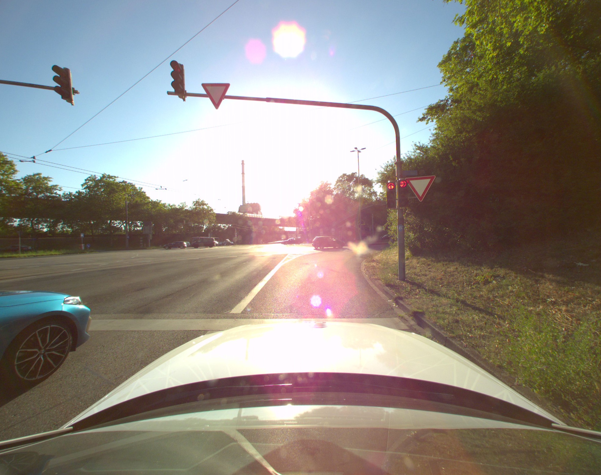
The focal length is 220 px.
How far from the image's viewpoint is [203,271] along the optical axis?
1053 centimetres

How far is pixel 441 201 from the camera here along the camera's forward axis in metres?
8.67

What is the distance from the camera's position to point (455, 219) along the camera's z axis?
853 centimetres

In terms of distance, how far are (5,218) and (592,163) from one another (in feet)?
271

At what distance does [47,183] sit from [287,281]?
2851 inches

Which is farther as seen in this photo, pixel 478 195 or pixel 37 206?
pixel 37 206

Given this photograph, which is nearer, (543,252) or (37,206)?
(543,252)

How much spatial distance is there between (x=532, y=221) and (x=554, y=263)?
1568mm

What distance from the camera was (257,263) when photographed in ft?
44.1

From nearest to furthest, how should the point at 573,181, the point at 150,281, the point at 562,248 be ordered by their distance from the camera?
the point at 562,248, the point at 573,181, the point at 150,281

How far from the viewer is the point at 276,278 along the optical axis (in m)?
8.13

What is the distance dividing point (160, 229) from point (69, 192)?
83.6 feet

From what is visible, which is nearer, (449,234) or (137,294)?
(137,294)

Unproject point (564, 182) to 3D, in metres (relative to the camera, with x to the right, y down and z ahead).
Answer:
(7.00, -1.43, 6.06)

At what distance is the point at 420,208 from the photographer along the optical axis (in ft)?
32.2

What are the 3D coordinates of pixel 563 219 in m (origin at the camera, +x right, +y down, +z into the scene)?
(6.84, -0.42, 5.93)

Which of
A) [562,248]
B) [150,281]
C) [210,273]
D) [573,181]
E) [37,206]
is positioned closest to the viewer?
[562,248]

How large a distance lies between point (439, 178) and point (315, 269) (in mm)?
6136

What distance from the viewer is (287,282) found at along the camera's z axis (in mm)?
7544

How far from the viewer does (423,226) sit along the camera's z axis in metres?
9.45

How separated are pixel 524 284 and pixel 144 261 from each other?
816 inches

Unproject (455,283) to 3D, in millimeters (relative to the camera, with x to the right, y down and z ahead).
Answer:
(3957, 1223, 5882)

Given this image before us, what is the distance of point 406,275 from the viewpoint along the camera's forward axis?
291 inches
